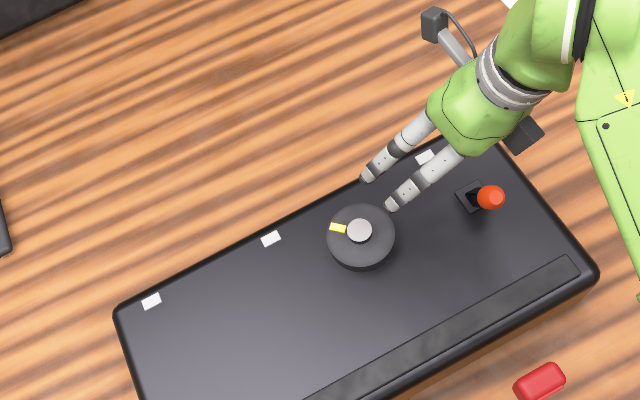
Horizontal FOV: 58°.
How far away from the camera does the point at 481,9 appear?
0.988 m

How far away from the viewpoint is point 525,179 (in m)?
0.735

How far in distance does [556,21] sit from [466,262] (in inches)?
15.75

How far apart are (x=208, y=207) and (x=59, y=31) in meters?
0.520

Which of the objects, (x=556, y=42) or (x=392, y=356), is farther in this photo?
(x=392, y=356)

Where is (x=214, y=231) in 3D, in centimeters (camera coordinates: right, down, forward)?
(-16.0, 4.8, 87.8)

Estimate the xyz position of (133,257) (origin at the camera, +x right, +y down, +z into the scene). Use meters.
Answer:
(-0.284, 0.087, 0.879)

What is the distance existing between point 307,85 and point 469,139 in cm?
54.1

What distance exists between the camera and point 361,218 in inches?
27.96

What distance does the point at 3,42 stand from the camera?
1125 mm

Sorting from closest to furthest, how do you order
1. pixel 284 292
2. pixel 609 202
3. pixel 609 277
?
pixel 609 202, pixel 284 292, pixel 609 277

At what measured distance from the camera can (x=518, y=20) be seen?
0.387 meters

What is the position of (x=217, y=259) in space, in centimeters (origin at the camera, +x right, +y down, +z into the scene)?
(-13.3, 7.7, 74.7)

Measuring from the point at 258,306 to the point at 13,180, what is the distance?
1.775 ft

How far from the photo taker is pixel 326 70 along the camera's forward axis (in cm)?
98.0

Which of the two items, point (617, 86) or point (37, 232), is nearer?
point (617, 86)

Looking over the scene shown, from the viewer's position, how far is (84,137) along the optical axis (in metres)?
0.994

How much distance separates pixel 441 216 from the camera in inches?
28.62

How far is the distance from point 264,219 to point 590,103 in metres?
0.580

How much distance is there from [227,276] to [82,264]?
11.42 inches

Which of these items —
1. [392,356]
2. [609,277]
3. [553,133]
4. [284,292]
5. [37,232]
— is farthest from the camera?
[37,232]

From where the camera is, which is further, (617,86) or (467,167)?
(467,167)

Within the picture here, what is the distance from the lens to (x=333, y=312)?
2.276 feet
